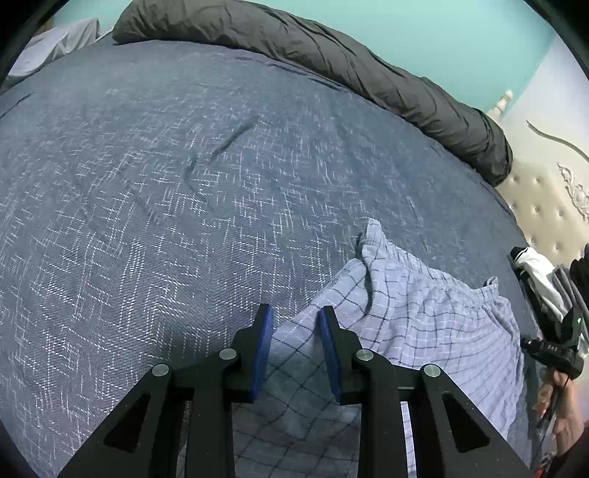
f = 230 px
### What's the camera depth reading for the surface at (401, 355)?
Its depth is about 13.7 centimetres.

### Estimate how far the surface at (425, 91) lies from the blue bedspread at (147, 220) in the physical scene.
About 104.4 centimetres.

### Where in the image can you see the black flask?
I don't see the black flask anywhere in the frame.

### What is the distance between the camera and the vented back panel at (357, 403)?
I can't tell, because I don't see any vented back panel.

